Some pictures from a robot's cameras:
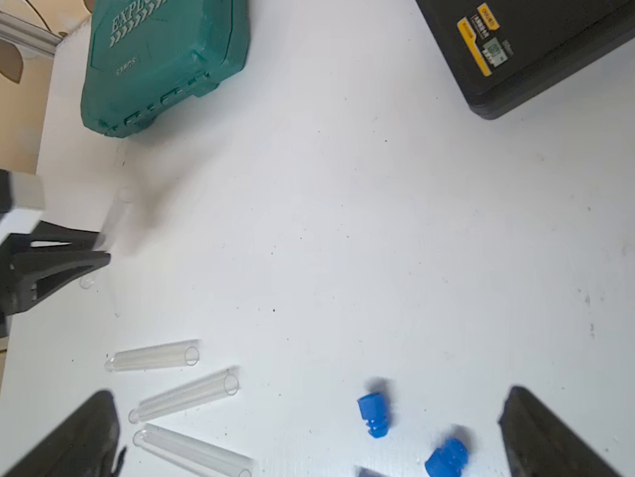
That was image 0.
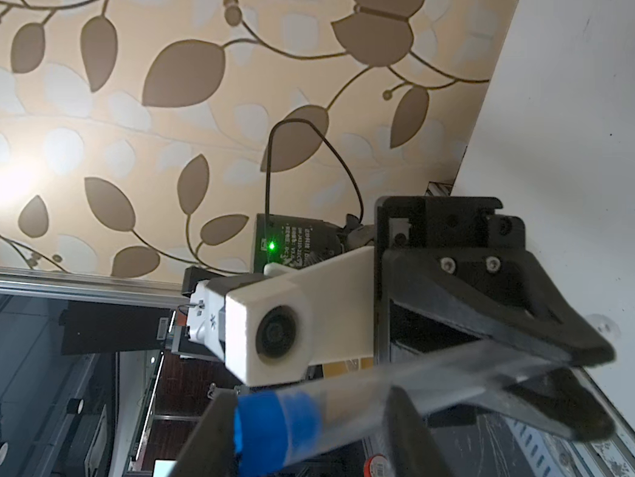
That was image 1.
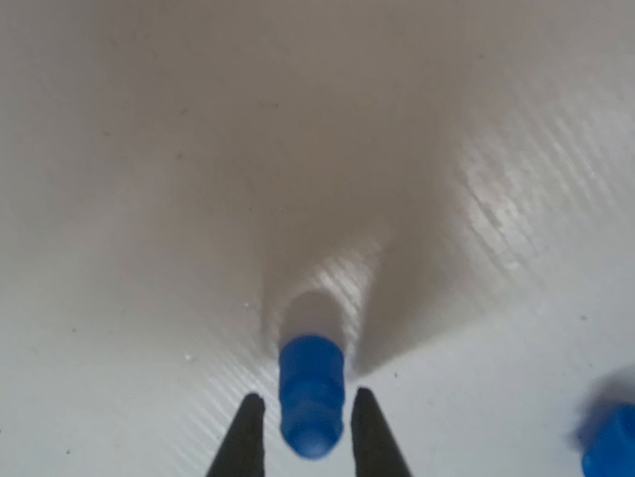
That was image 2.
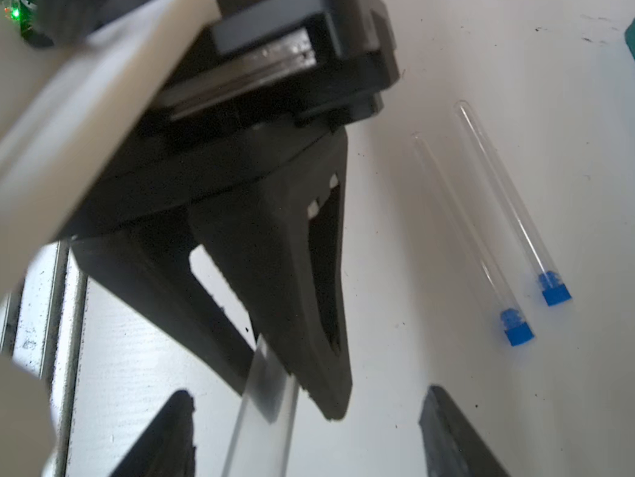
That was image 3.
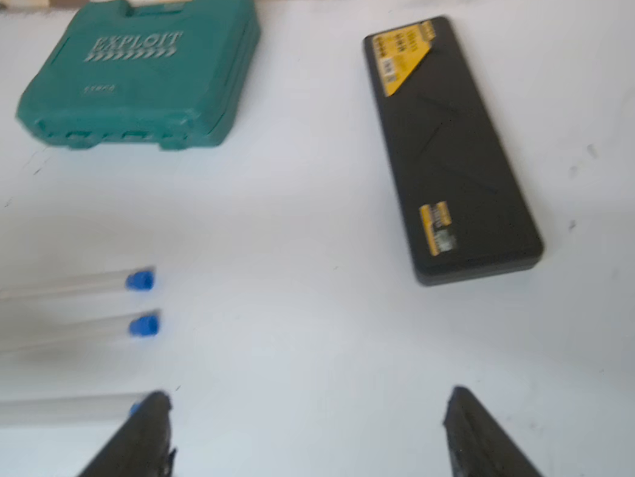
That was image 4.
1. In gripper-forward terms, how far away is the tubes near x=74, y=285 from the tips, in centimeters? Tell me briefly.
About 23.8 centimetres along the axis.
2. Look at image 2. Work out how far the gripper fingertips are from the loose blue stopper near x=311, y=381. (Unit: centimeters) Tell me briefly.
Roughly 1.0 centimetres.
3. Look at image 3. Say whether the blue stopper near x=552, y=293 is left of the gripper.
No.
